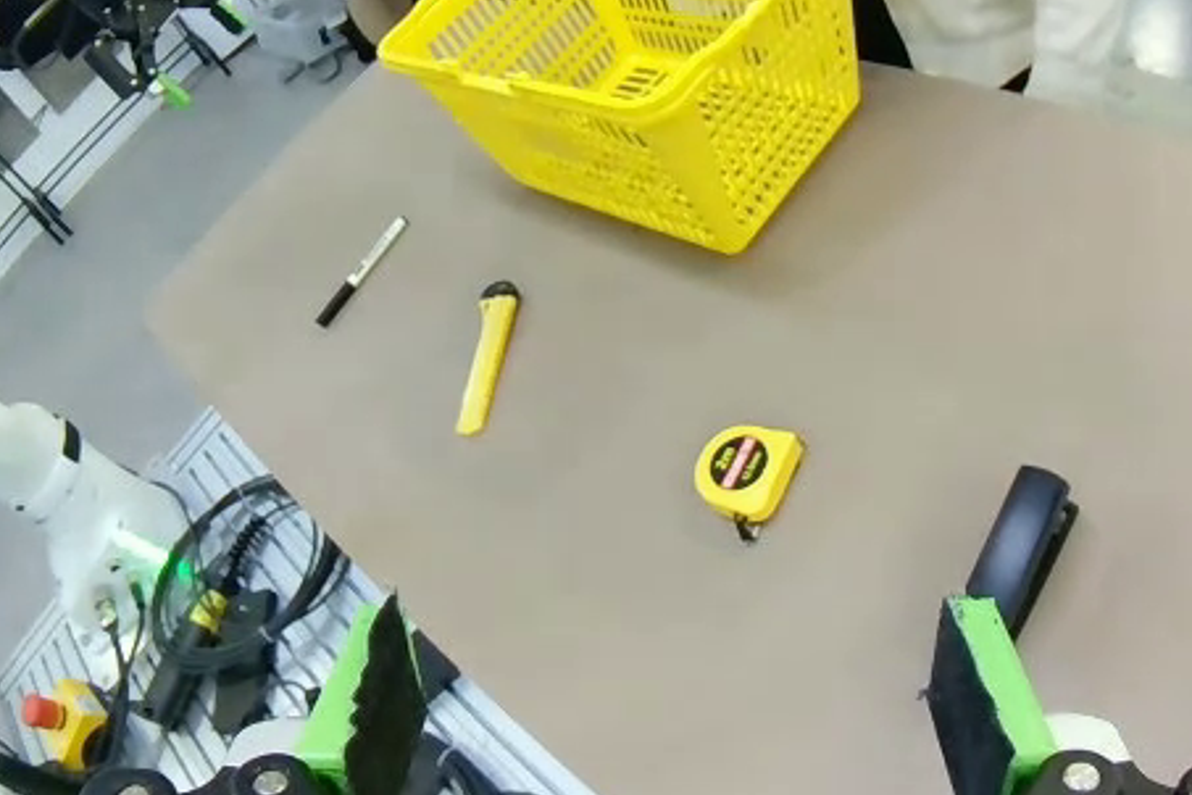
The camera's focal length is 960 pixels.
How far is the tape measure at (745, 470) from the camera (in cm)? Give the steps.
True size ≈ 6.1 cm
Edges: (726, 516), (764, 427)
Size in pixels = √((764 - 726)² + (516 - 427)²) = 97 px
Distance from the camera = focal length · true size / size in pixels = 960 · 6.1 / 97 = 60.4 cm
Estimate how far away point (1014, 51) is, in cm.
74.8
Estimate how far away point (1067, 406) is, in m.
0.54
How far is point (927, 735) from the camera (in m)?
0.47
